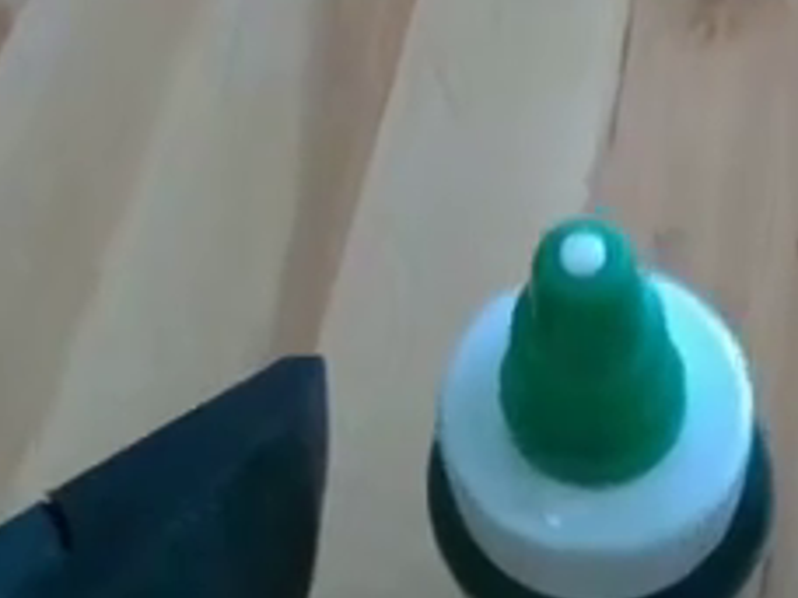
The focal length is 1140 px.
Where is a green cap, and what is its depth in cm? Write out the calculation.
Position in the image: (589, 368)
Endpoints: (509, 351), (677, 351)
Size in the image = 677 - 509 = 168 px
Real size ≈ 1.3 cm
Distance from the camera = focal length * real size / size in the image = 1140 * 1.3 / 168 = 8.8 cm
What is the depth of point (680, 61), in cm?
23.2
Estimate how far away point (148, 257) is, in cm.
21.8
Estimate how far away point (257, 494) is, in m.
0.083
